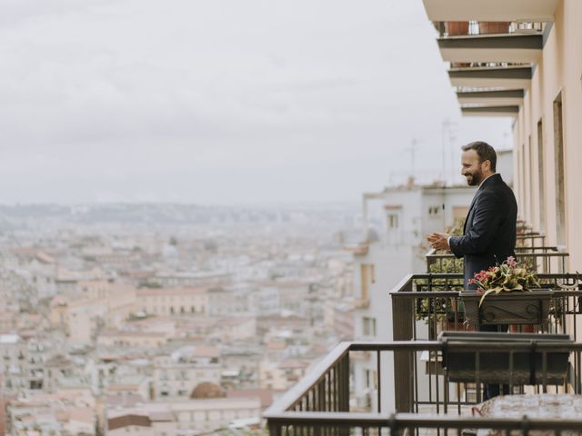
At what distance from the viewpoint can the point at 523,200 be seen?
851 inches

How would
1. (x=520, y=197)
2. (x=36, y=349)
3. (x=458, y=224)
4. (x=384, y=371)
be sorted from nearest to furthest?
(x=458, y=224) < (x=520, y=197) < (x=384, y=371) < (x=36, y=349)

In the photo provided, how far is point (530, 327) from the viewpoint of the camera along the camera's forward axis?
31.5 ft

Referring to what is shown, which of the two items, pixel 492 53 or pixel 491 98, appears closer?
pixel 492 53

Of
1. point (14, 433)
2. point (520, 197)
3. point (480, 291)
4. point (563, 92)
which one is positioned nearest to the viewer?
point (480, 291)

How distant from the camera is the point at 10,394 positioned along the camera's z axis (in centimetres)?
6981

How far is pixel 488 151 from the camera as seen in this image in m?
6.57

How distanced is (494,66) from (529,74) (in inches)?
24.6

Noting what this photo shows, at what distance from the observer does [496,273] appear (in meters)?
6.31

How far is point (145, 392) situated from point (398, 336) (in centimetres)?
7322

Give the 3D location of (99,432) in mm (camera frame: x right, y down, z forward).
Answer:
(-11100, 12471, 61469)

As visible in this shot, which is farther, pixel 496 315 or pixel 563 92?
pixel 563 92

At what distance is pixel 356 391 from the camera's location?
4447cm

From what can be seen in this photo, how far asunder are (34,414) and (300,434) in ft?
196

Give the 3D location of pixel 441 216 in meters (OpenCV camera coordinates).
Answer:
(5.86, -0.05, 41.28)

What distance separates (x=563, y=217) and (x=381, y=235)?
4171 centimetres

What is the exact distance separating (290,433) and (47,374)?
7483 cm

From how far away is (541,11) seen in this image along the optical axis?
36.3 ft

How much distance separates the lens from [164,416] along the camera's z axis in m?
65.2

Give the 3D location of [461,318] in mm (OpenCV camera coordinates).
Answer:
(1379, 812, 8570)

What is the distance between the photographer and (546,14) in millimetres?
11164

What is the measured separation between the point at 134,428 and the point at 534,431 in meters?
59.4

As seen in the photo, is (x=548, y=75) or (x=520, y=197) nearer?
(x=548, y=75)
